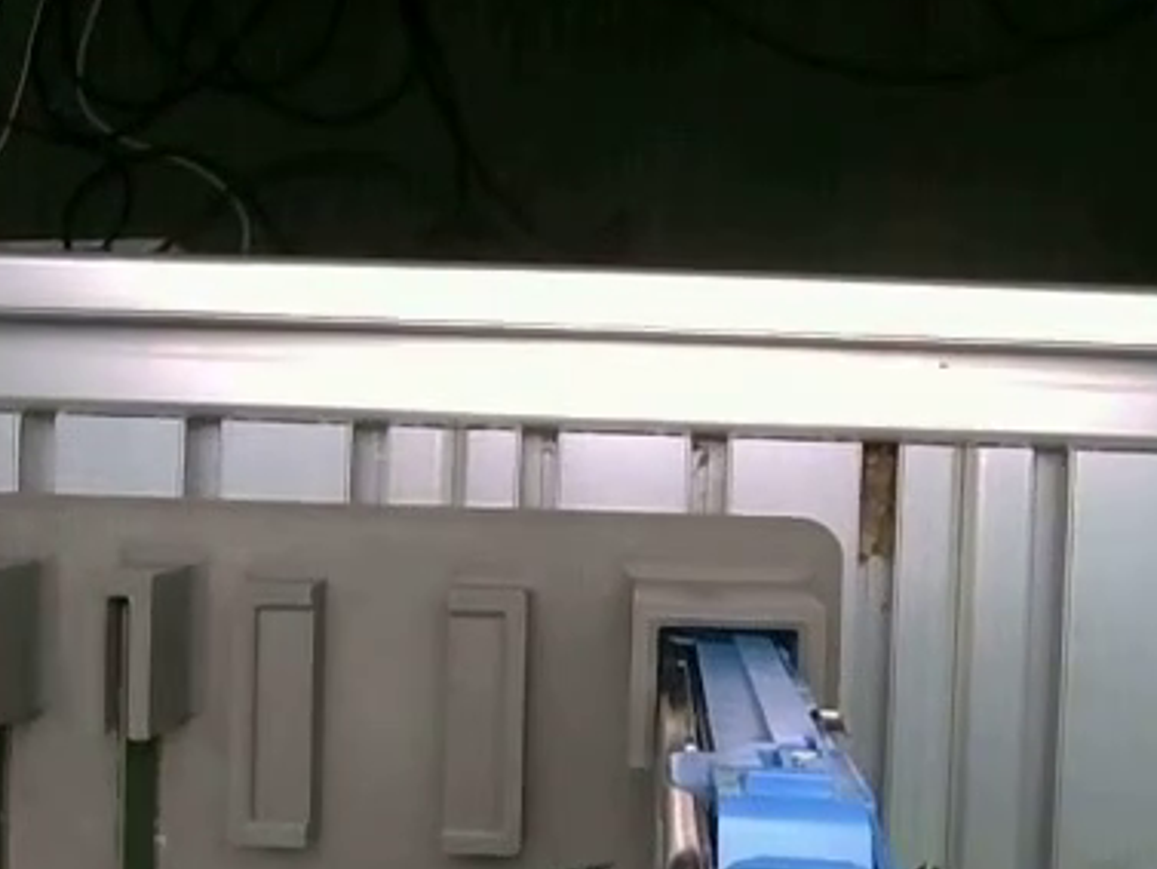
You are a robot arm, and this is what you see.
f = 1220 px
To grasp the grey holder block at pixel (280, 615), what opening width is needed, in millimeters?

I'd say 19mm.

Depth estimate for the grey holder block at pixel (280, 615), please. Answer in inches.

Roughly 10.6in from the viewpoint.

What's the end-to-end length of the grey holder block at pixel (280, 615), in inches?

Somewhere around 2.3in.

